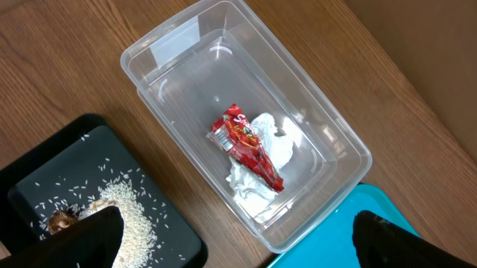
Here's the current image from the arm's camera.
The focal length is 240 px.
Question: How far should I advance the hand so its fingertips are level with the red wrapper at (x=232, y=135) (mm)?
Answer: 232 millimetres

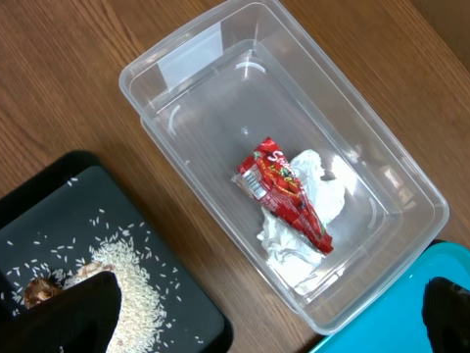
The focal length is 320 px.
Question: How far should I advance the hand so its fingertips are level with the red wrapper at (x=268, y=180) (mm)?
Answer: 233 millimetres

